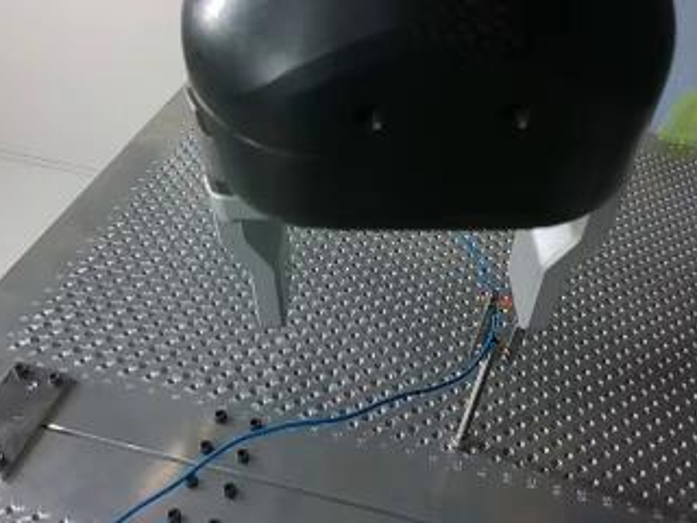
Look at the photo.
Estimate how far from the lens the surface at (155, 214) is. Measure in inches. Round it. Somewhere near 29 in.
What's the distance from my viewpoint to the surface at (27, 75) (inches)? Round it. Somewhere near 69 in.
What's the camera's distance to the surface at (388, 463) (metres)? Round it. Depth: 0.52 m.
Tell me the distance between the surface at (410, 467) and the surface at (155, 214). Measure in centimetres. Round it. 40 cm
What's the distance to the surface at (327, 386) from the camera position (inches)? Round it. Estimated at 23 in.
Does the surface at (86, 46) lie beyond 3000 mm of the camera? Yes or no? No.
